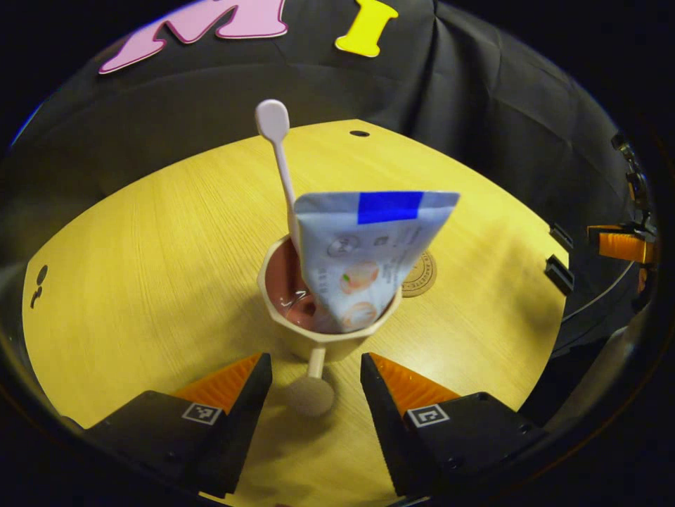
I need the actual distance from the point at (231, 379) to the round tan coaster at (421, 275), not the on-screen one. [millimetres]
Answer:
The distance separating the point at (231, 379) and the round tan coaster at (421, 275) is roughly 213 mm.
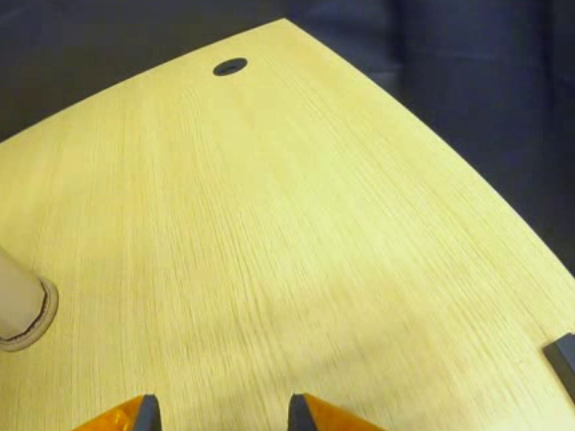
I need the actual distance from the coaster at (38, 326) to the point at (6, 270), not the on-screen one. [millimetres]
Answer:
The distance separating the coaster at (38, 326) and the point at (6, 270) is roughly 69 mm.
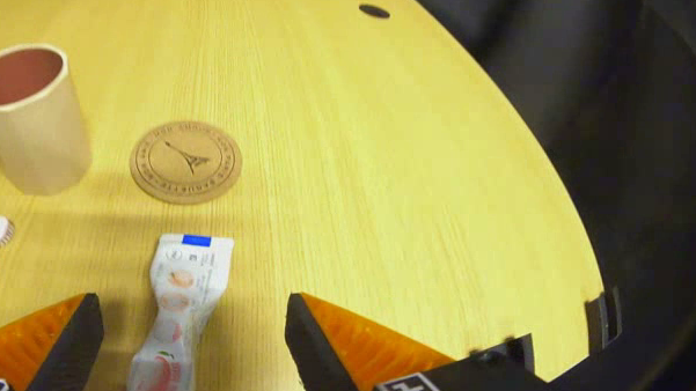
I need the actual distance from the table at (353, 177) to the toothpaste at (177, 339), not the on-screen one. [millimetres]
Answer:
The distance separating the table at (353, 177) and the toothpaste at (177, 339) is roughly 209 mm.
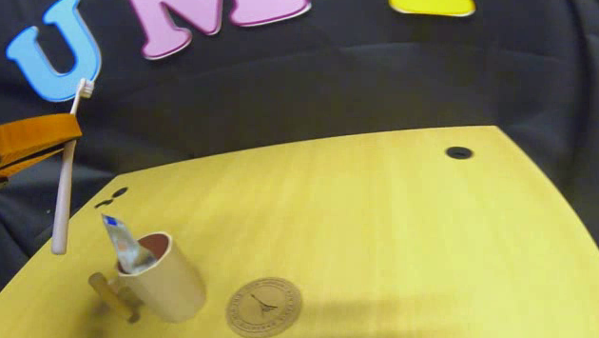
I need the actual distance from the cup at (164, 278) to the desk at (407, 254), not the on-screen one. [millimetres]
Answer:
The distance separating the cup at (164, 278) and the desk at (407, 254) is roughly 290 mm.
